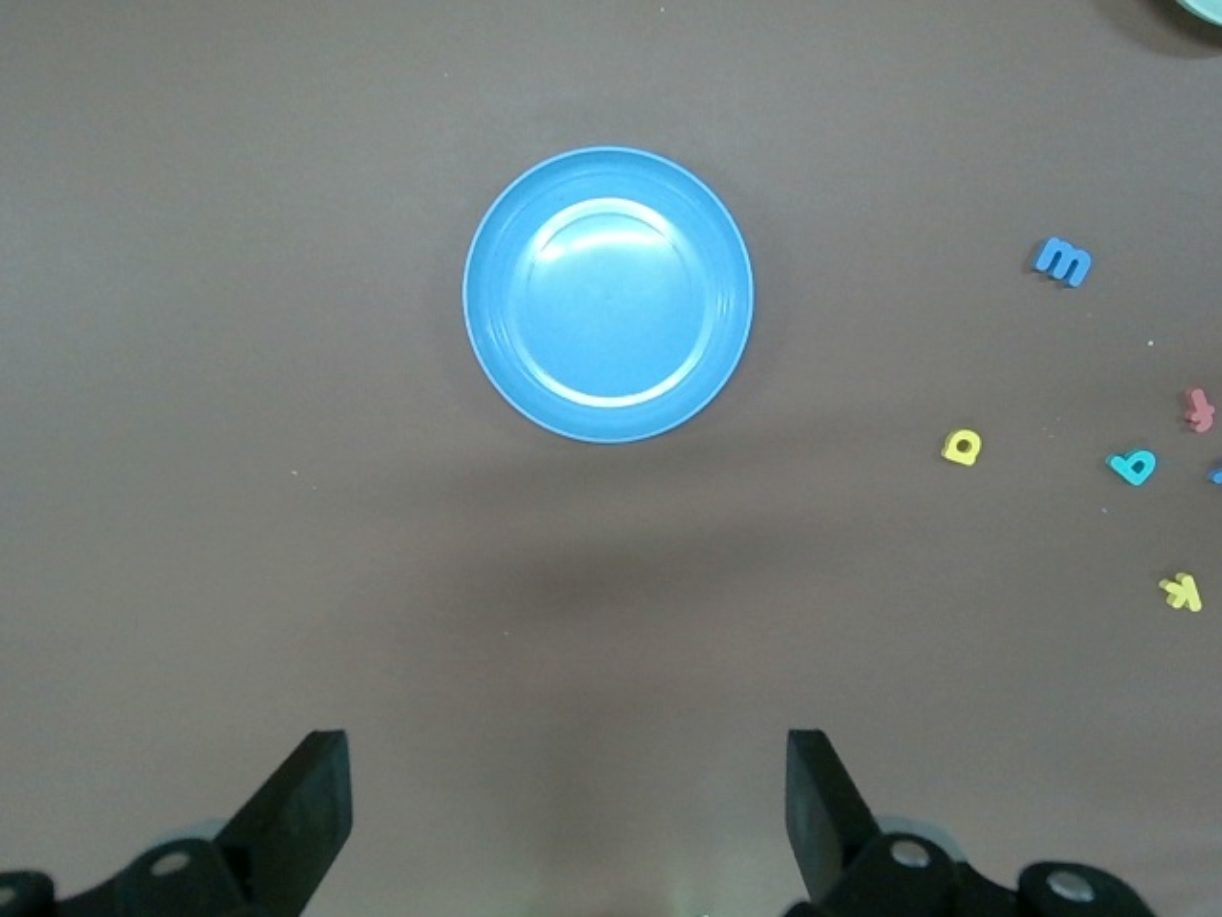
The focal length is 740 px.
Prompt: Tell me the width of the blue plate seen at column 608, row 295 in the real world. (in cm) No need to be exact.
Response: 20

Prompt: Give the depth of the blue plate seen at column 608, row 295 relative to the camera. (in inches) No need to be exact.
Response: 21

